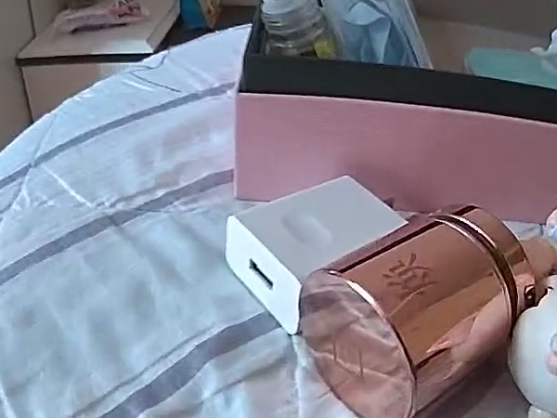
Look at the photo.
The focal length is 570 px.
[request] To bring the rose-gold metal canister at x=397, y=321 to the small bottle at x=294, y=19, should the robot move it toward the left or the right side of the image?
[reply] Left.
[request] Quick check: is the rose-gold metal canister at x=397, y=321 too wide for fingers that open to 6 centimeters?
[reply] Nope.
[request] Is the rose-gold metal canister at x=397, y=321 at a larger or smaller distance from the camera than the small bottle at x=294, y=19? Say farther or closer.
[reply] Closer.
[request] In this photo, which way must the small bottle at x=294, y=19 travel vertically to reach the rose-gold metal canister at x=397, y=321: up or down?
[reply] Down.
